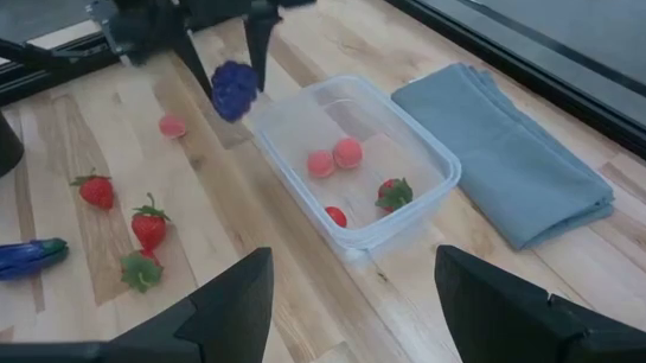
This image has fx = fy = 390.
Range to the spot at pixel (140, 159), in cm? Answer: 46.5
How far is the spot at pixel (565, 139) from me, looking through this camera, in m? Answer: 0.424
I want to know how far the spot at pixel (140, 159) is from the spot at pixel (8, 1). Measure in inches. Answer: 25.7
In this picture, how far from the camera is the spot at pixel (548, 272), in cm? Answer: 33.1
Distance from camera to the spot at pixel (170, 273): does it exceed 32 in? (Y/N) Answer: N
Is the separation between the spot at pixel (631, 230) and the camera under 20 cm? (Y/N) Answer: N
